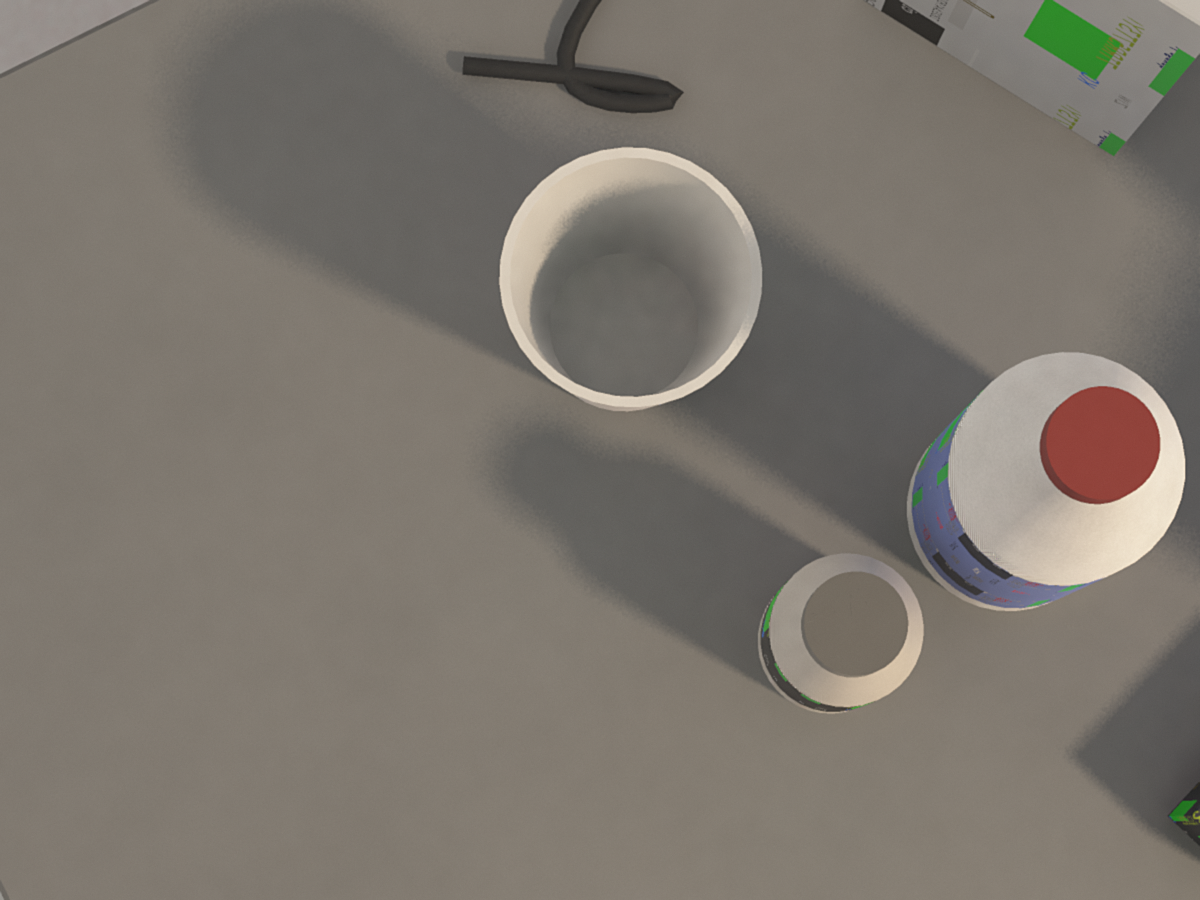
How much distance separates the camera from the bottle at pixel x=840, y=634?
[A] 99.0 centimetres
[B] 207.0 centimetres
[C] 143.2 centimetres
[A]
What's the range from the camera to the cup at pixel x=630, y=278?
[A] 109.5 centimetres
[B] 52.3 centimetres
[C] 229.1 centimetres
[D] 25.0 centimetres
[A]
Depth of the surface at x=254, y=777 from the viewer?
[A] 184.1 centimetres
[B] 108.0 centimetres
[B]
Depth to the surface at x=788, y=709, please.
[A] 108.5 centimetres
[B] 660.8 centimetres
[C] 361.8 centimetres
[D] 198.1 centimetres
[A]
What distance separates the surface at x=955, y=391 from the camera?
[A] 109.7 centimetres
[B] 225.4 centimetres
[A]
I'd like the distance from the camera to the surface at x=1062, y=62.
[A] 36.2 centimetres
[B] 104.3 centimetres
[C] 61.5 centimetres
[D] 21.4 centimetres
[B]
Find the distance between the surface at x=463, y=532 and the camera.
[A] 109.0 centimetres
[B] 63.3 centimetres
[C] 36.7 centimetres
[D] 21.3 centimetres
[A]
